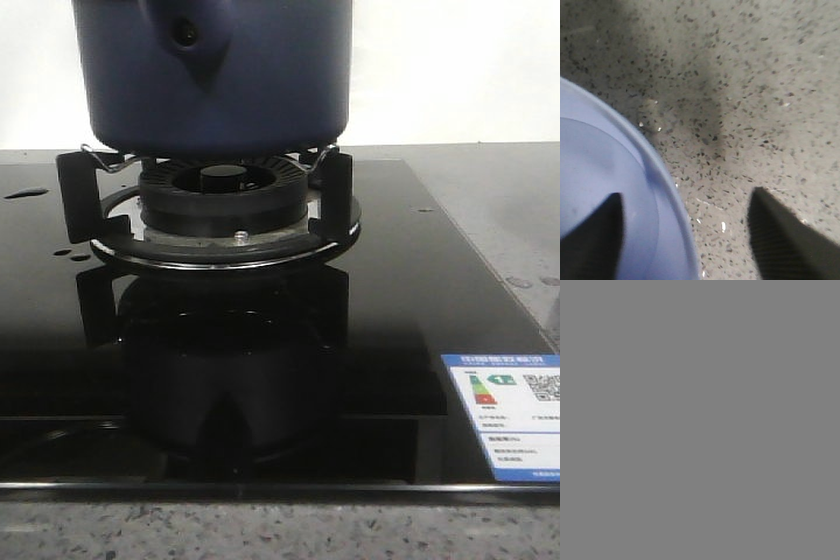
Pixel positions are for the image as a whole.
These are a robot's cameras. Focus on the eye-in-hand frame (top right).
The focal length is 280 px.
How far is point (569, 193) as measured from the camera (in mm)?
152

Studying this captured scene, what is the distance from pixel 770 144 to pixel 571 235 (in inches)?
4.48

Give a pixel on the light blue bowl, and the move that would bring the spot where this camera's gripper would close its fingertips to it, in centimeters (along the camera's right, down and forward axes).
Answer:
(564, 187), offset (-6.8, -0.4, 3.4)

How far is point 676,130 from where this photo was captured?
6.33 inches

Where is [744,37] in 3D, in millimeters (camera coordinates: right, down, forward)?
(24, -57, 158)

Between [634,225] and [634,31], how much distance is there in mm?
106

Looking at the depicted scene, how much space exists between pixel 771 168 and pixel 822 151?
29 millimetres

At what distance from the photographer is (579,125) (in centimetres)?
14.4

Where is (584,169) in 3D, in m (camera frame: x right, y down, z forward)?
(-0.061, 0.016, 0.149)

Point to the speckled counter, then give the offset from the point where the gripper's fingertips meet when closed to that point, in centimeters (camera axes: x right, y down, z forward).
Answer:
(779, 87), offset (4.8, -5.8, 4.2)

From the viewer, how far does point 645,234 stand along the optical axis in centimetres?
15.3

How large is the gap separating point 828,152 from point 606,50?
0.14 meters

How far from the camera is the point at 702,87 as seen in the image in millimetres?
159

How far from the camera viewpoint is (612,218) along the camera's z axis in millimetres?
97

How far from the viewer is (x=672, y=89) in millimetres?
159

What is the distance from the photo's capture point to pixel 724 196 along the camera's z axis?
0.538 feet
